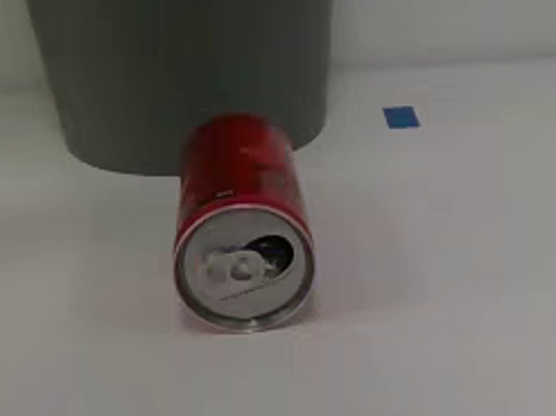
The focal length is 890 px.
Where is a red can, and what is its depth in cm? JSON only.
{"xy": [242, 236], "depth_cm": 32.2}
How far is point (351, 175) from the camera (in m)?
0.469
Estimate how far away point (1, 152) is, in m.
0.518
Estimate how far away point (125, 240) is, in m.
0.409
